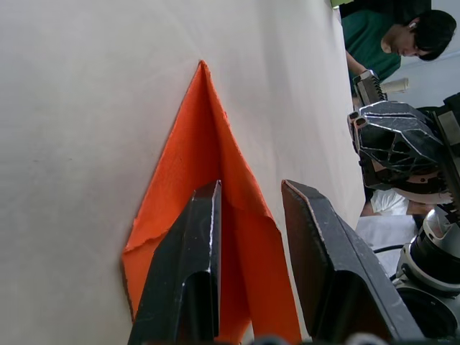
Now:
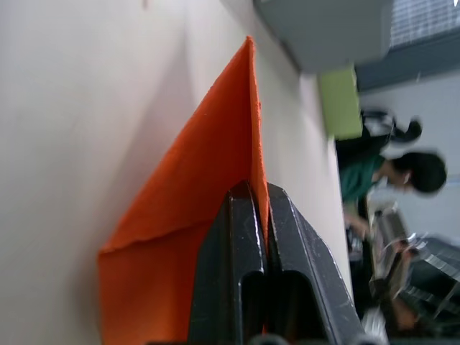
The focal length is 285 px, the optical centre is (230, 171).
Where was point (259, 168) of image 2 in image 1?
moved
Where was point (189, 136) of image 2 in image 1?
moved
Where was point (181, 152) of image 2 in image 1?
moved
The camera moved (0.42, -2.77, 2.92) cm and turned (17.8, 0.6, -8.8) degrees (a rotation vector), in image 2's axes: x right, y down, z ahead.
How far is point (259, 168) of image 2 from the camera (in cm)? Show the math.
Match in image 1: it moved, so can't triangulate
Depth by eye: about 7.5 cm
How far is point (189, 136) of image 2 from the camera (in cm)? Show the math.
Match in image 1: it moved, so can't triangulate
Depth by eye: about 9.2 cm
